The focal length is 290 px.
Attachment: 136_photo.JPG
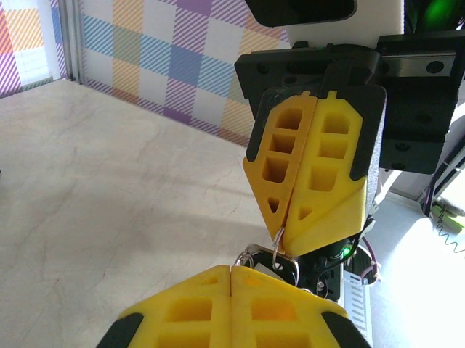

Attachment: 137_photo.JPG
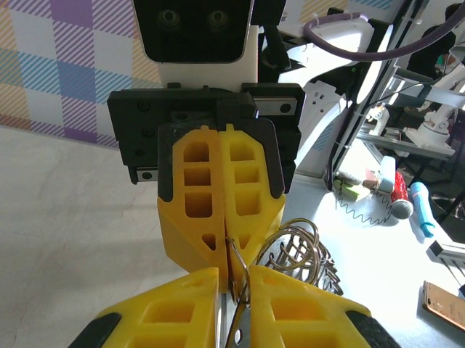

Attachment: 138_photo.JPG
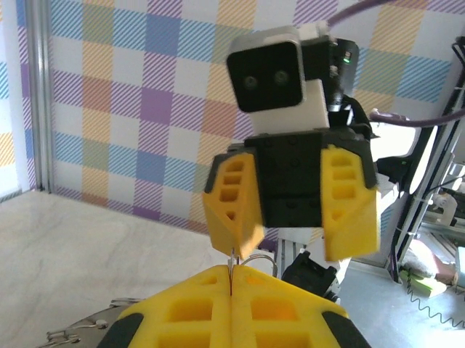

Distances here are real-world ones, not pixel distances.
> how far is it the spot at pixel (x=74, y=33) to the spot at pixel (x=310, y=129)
805 mm
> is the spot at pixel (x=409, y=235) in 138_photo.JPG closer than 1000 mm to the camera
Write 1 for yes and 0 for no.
1
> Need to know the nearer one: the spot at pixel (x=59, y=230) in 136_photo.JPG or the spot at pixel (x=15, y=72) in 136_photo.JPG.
the spot at pixel (x=59, y=230) in 136_photo.JPG
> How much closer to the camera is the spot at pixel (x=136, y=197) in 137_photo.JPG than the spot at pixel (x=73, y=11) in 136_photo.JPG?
153 mm
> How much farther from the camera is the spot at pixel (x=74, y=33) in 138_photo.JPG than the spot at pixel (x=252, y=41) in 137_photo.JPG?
614 mm
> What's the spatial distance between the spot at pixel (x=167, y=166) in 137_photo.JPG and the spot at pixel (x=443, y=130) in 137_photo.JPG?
1370 mm
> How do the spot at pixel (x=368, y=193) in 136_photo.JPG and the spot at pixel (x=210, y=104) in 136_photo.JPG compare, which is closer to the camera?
the spot at pixel (x=368, y=193) in 136_photo.JPG
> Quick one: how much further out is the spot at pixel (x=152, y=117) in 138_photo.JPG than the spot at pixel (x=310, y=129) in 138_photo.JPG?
593 mm
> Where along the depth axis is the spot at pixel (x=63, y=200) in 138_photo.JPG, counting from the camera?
798 mm
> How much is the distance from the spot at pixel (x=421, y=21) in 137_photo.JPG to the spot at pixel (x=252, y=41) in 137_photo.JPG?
639 mm
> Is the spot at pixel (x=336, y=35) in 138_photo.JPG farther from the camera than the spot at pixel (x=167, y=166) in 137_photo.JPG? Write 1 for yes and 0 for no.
1
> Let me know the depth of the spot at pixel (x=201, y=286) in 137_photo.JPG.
78 mm
